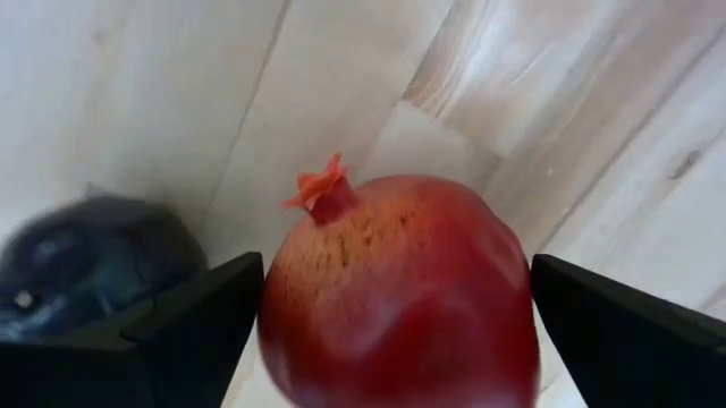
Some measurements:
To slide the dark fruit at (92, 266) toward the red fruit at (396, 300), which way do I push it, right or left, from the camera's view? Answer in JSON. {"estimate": "right"}
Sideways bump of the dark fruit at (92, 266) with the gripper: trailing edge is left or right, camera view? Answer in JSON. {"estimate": "right"}
